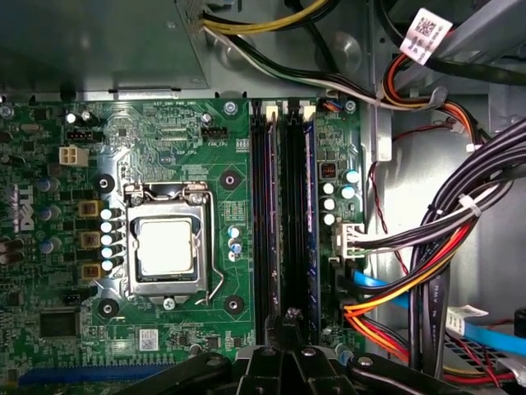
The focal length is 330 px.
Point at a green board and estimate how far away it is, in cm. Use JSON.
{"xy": [154, 143], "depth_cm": 19.5}
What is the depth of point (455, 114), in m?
0.17
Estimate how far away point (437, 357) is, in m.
0.14
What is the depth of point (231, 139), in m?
0.20
